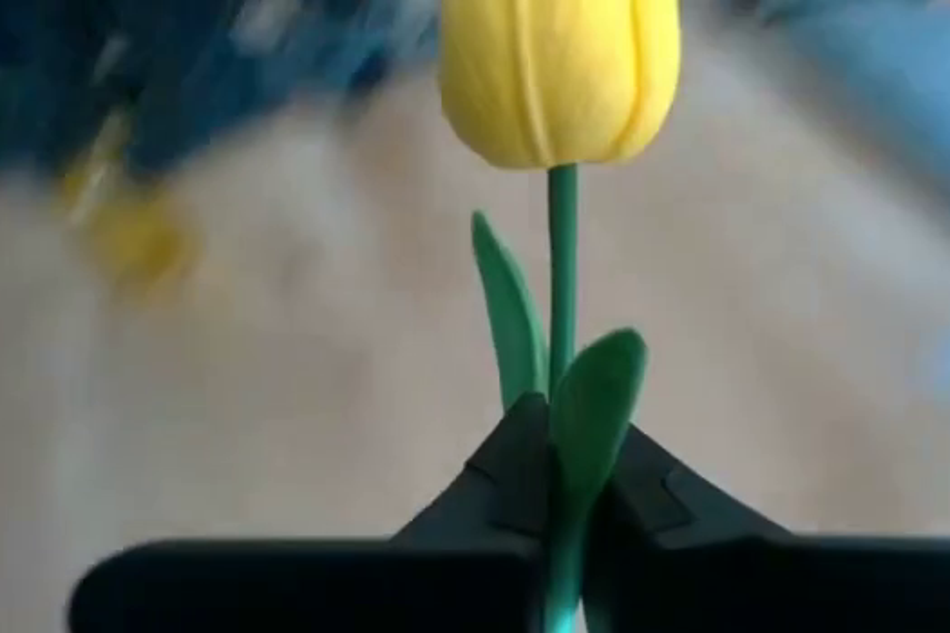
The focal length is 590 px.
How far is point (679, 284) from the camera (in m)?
0.37
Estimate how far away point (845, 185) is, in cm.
40.8
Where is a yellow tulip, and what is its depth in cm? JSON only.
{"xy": [558, 66], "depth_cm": 9.0}
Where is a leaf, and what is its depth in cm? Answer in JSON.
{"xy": [610, 382], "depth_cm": 8.4}
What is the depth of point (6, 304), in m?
0.39
